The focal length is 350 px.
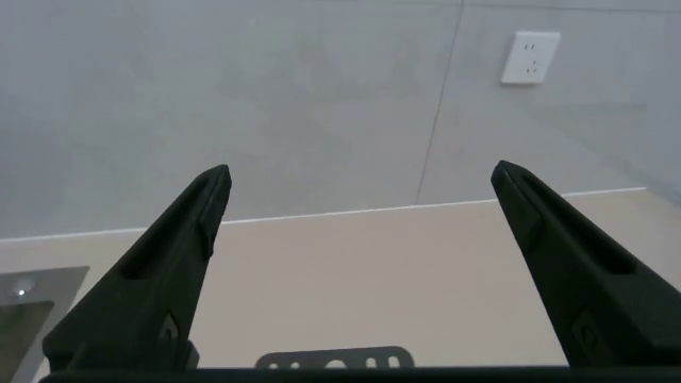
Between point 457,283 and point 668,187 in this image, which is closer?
point 457,283

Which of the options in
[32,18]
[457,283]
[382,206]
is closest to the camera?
[32,18]

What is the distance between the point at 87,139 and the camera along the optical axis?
53.2 cm

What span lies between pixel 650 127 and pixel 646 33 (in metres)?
0.228

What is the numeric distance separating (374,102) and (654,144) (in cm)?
67.2

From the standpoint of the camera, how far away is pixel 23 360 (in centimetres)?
43.9

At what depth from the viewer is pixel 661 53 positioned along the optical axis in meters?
0.634

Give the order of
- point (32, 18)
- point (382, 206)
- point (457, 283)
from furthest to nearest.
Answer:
point (382, 206)
point (457, 283)
point (32, 18)

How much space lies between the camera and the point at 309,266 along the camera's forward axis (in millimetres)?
591

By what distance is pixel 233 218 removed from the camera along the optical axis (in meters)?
0.664

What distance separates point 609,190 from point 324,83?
0.751 meters

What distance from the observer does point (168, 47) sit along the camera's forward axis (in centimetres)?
48.0

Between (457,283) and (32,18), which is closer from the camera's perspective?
(32,18)

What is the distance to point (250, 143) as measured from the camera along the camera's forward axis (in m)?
0.584

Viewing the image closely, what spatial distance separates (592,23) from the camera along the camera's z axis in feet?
1.879

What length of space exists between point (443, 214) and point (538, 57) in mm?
330

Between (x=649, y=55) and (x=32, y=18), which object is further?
(x=649, y=55)

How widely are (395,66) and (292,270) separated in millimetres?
372

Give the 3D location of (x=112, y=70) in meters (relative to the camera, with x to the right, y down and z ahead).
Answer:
(-0.314, -0.176, 0.484)

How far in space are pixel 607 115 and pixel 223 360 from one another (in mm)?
823

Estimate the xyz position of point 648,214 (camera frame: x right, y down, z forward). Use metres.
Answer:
(0.702, 0.040, 0.775)

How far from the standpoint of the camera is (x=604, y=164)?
0.771 metres

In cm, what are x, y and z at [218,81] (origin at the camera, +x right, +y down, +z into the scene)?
(-17.7, -17.2, 51.8)
